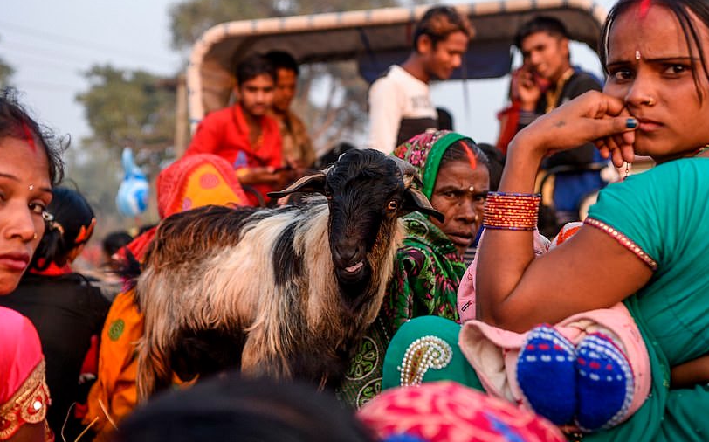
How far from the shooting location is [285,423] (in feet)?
3.37

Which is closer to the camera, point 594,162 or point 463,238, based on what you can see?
point 463,238

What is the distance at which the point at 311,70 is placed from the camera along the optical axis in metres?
29.9

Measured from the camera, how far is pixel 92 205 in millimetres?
5764

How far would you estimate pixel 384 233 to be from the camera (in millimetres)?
3750

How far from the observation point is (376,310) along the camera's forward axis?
152 inches

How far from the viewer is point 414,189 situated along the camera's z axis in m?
4.01

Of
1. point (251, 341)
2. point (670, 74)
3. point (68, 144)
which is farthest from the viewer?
point (251, 341)

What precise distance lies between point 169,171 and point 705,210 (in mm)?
4311

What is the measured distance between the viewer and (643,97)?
2.11m

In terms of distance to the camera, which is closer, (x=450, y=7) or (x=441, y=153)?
(x=441, y=153)

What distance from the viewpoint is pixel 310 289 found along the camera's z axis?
3.89 m

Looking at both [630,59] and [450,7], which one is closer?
[630,59]

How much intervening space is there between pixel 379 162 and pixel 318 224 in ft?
1.61

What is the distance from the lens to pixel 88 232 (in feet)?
15.7

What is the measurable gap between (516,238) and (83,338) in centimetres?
322

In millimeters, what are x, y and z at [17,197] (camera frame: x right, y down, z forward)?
(-1041, -72, 2383)

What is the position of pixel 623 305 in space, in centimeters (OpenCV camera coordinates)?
(68, 21, 191)

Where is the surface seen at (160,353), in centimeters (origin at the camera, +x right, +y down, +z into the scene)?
(-114, 77, 450)

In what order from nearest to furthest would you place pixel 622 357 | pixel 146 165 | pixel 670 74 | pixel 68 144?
pixel 622 357, pixel 670 74, pixel 68 144, pixel 146 165

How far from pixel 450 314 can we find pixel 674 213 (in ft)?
6.93

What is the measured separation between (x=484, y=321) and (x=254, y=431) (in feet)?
3.92

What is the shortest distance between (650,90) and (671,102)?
7 cm
